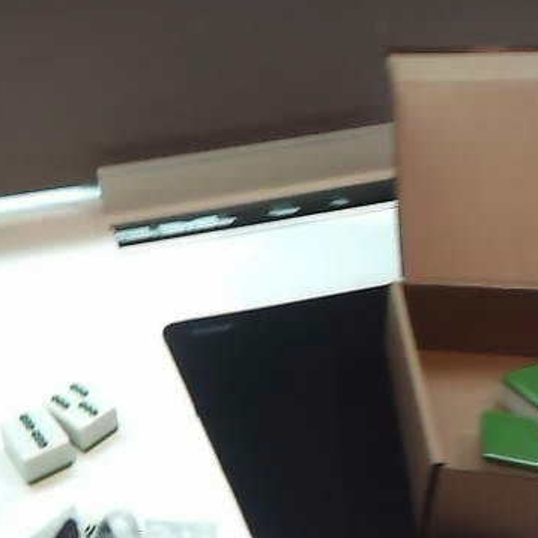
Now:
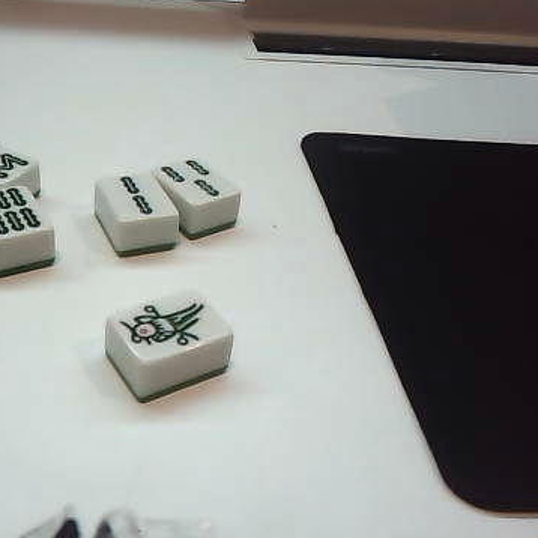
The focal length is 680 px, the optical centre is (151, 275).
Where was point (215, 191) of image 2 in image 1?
[95, 410]
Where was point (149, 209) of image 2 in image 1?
[45, 442]
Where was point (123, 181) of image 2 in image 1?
[22, 419]
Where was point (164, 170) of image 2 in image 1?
[53, 400]
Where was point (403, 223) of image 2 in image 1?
[245, 393]
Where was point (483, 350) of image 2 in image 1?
[310, 498]
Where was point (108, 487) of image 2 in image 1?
out of view
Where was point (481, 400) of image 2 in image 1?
out of view
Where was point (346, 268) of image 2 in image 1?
[206, 447]
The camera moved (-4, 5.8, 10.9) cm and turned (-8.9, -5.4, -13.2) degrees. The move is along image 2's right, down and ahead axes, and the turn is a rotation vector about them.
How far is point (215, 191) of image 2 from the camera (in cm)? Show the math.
Same point in image 1: (95, 410)
Lens distortion: small
Without the rotation = (95, 410) rotated by (8.9, 5.4, 13.2) degrees = (142, 294)
Parallax in y = 294 - 191 = 103 px
Pixels from centre = 294 - 275 = 19 px
Depth = (focal length · move down - pixels from centre · move ahead) / parallax = (680 · 5.8 - 19 · 10.9) / 103 = (3944 - 207.1) / 103 = 3736.9 / 103 = 36.3 cm
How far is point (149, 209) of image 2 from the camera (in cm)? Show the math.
Same point in image 1: (45, 442)
Lens distortion: small
Without the rotation = (45, 442) rotated by (8.9, 5.4, 13.2) degrees = (89, 313)
Parallax in y = 313 - 209 = 104 px
Pixels from centre = 313 - 275 = 38 px
Depth = (focal length · move down - pixels from centre · move ahead) / parallax = (680 · 5.8 - 38 · 10.9) / 104 = (3944 - 414.2) / 104 = 3529.8 / 104 = 33.9 cm
